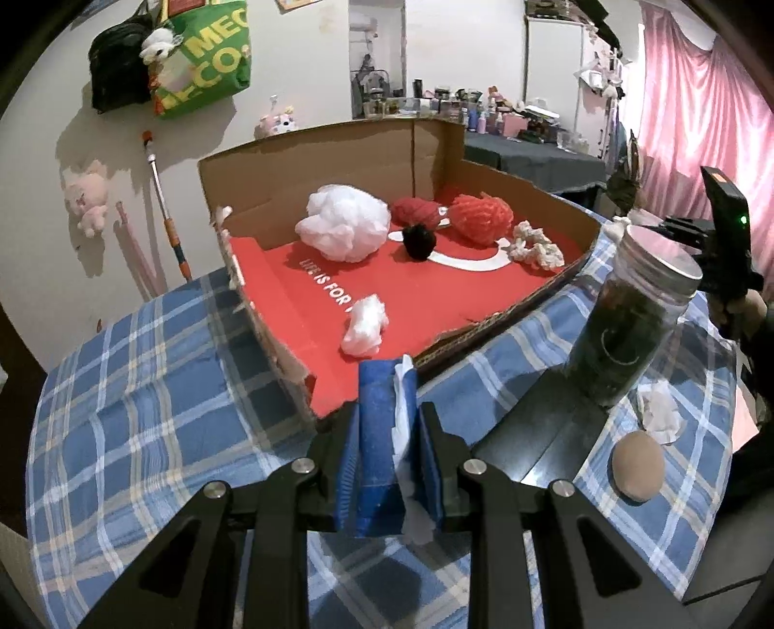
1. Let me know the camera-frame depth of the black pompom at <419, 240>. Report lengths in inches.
11.3
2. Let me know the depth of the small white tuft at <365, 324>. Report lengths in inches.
8.0
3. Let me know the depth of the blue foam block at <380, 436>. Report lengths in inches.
4.4
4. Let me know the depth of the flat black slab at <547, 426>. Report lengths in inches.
4.2
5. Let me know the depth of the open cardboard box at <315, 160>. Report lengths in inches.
11.8
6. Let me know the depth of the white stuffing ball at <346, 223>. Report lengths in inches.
10.5
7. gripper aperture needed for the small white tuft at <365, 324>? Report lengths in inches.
0.9
